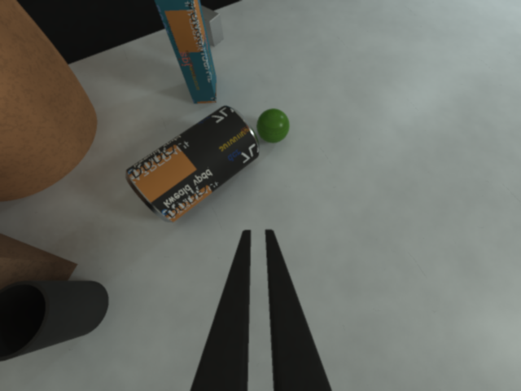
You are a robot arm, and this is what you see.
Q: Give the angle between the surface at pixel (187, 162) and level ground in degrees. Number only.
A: 23
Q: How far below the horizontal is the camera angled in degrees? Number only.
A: 69
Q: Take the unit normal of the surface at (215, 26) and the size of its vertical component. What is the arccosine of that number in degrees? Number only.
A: 89
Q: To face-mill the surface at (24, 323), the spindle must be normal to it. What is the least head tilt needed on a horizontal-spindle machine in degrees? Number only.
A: 0
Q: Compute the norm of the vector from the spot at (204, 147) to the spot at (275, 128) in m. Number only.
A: 0.088
